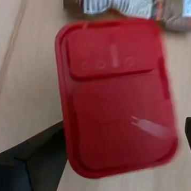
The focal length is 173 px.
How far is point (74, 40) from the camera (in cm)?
6.9
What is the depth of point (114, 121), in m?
0.068
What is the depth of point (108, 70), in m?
0.070
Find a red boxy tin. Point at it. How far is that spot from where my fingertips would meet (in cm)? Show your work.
Where the fingertips would meet: at (129, 125), depth ≈ 10.9 cm
Red boxy tin: at (116, 95), depth ≈ 6.9 cm
Ahead = object depth - fingertip depth = 6.9 - 10.9 = -4.0 cm
Right of the fingertips ≈ -0.9 cm
Down from the fingertips ≈ -1.9 cm
Straight-line distance = √(ahead² + right² + down²) = √((-4.0)² + (-0.9)² + (-1.9)²) = 4.5 cm
